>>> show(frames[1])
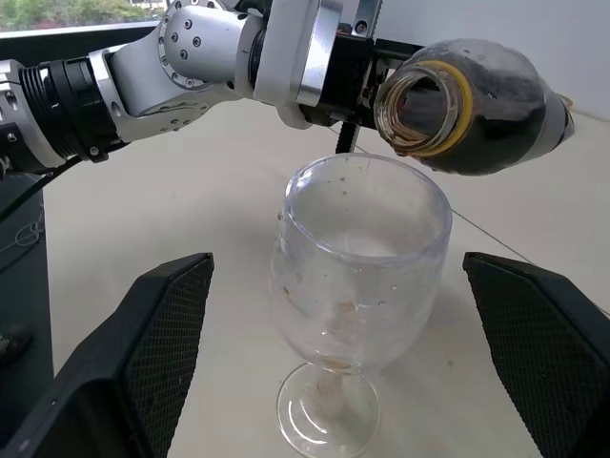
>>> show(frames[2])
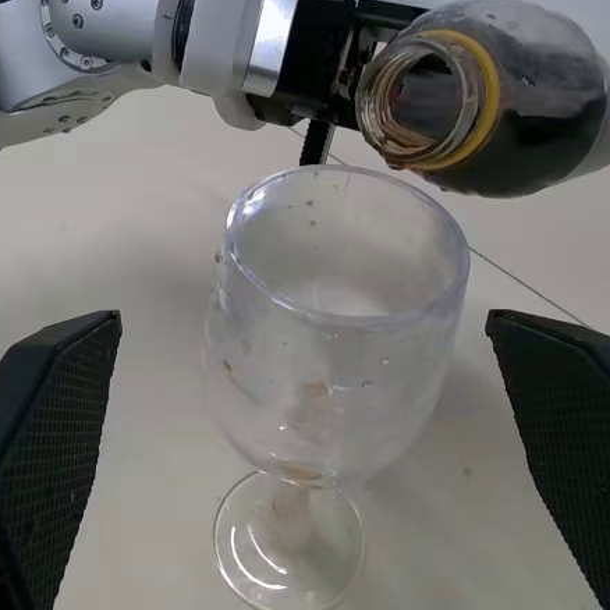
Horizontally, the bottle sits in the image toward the right.
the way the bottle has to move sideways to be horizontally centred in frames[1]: left.
